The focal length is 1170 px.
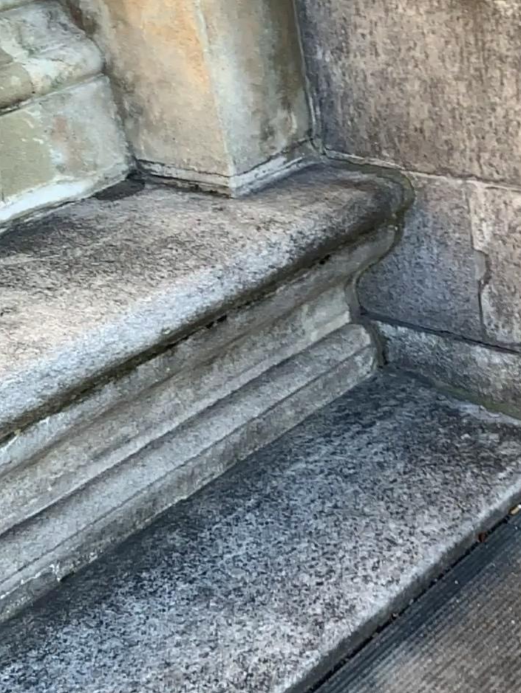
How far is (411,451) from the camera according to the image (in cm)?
263

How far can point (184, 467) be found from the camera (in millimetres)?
2584

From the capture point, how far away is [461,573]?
2.40 meters

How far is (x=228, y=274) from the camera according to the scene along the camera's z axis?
2.35m

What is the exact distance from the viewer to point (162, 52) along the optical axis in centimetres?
262

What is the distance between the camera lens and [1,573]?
2321 millimetres

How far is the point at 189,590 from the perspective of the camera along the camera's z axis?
232cm

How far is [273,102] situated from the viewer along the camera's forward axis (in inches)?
105

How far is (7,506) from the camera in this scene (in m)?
2.34

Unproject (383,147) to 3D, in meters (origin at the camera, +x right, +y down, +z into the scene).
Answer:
(0.28, -0.46, 2.67)
